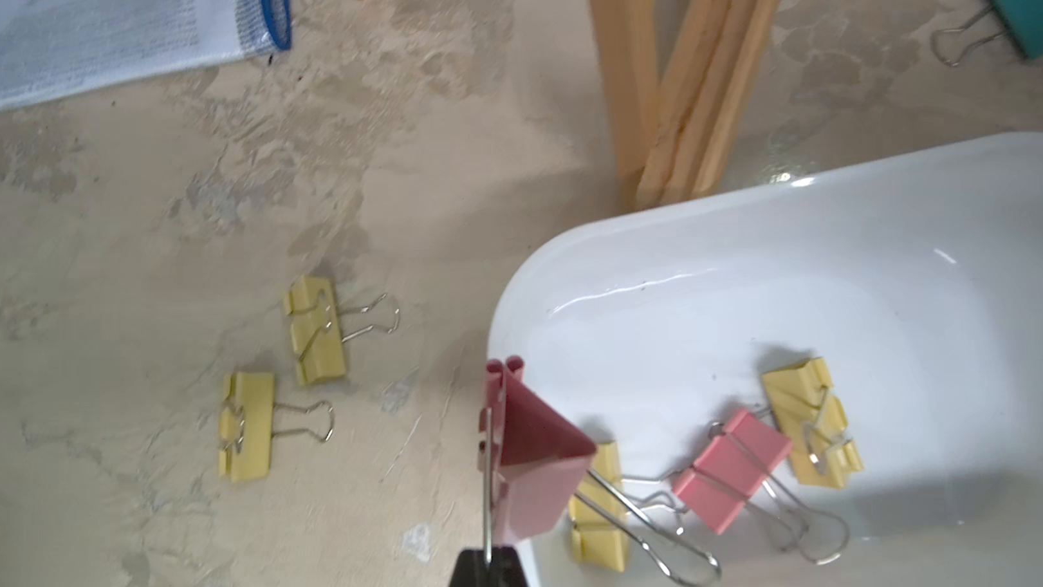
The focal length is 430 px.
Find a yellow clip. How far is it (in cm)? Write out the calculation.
Pixel: (809, 413)
Edge pixels: (788, 436), (846, 416)
Apparent span = sqrt((846 - 788)**2 + (436 - 416)**2) = 61 px
Actual span ~ 2.8 cm
Depth = focal length * actual span / apparent span = 430 * 2.8 / 61 = 19.7 cm
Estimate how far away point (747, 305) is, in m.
0.214
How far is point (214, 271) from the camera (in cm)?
24.2
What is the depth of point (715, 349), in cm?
21.3
